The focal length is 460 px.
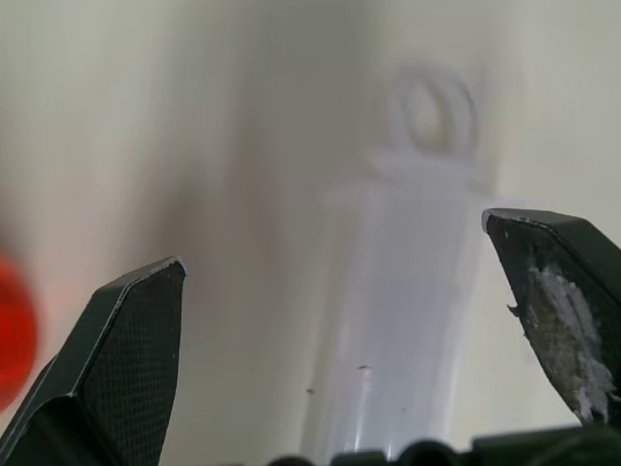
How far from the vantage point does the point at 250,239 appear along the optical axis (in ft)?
0.455

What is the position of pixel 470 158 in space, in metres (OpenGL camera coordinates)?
(0.046, 0.021, -0.131)

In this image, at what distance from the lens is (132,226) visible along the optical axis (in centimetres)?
14.3

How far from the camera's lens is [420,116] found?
0.443 feet

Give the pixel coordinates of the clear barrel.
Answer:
(405,298)

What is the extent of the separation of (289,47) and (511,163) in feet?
0.248

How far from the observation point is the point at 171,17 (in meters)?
0.148

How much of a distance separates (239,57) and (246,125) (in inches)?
0.90

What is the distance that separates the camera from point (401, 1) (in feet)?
0.463

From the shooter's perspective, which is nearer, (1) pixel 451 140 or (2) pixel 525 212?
(2) pixel 525 212

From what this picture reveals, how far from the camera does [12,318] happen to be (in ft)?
0.456

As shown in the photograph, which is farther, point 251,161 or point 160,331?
point 251,161

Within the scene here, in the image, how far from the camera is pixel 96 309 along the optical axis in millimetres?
72

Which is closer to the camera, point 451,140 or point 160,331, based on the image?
point 160,331

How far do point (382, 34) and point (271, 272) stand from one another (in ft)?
0.265

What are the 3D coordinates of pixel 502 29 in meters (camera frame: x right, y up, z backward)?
(0.058, 0.061, -0.137)

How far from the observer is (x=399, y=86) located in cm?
13.7

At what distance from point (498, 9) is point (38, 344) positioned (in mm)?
174
